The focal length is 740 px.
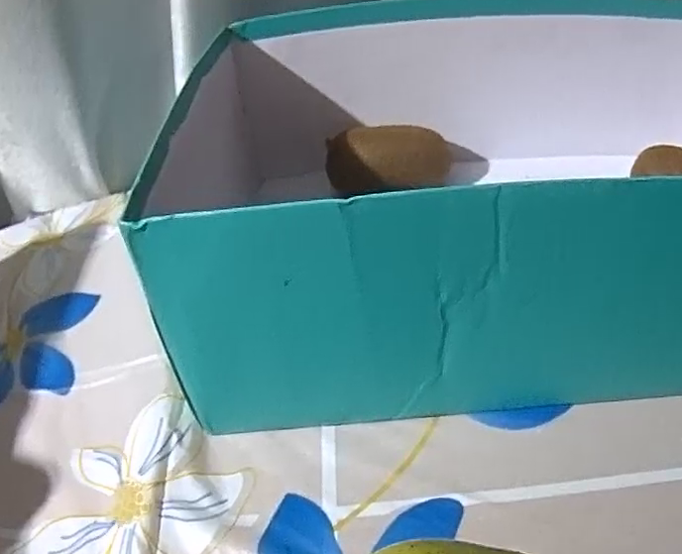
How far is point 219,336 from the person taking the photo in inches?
10.80

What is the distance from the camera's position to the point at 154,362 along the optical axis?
13.61 inches

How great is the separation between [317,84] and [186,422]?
0.21 meters

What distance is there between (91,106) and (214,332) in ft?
0.81

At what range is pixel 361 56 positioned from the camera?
41.6 cm

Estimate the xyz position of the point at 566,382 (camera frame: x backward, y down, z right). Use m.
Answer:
(-0.284, 0.041, 0.090)

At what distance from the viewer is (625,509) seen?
25.0 cm

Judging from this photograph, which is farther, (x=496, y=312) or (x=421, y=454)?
(x=421, y=454)

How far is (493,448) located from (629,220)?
0.11m

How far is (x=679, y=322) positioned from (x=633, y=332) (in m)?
0.02

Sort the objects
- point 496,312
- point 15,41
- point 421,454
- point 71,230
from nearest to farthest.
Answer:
point 496,312
point 421,454
point 15,41
point 71,230

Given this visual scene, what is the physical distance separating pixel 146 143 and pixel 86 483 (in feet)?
0.83

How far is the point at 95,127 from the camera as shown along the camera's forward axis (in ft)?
1.51

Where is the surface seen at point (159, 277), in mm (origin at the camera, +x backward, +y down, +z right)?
(-257, -2, -64)

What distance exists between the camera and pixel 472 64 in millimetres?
414

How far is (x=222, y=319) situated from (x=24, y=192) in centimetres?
28.7

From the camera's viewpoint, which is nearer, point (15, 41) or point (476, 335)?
point (476, 335)

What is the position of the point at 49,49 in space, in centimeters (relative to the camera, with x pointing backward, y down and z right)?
(-41.1, -14.2, -17.8)

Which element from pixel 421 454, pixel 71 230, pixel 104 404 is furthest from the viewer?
pixel 71 230

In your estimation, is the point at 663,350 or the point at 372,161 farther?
the point at 372,161

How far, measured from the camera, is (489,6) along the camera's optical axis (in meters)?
0.39

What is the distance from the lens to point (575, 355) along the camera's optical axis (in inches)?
10.77

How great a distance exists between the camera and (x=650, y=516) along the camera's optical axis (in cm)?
24.5
